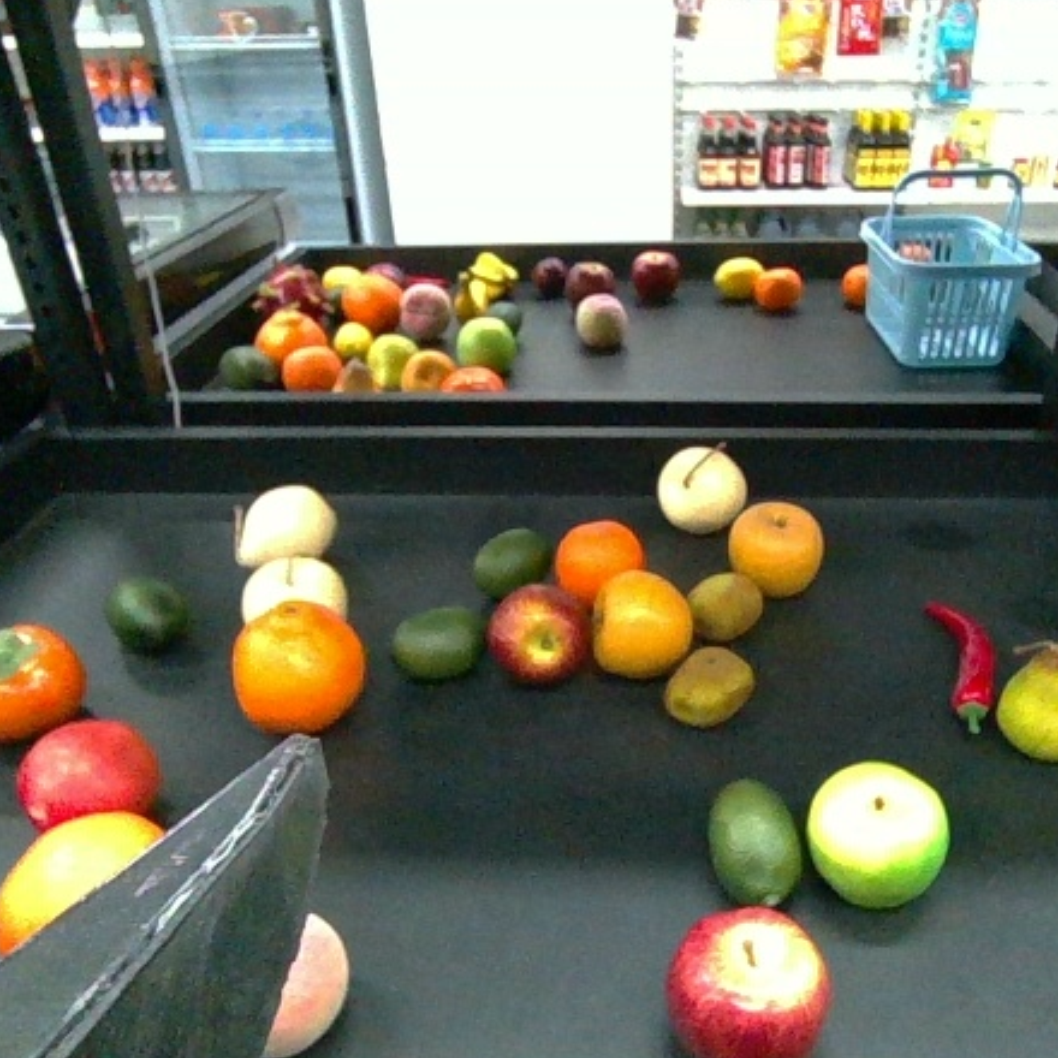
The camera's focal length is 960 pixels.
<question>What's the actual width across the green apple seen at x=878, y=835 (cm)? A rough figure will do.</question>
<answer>9 centimeters</answer>
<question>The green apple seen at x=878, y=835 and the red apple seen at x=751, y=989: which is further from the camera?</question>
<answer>The green apple</answer>
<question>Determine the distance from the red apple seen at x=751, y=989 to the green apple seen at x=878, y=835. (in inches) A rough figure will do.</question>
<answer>5 inches</answer>
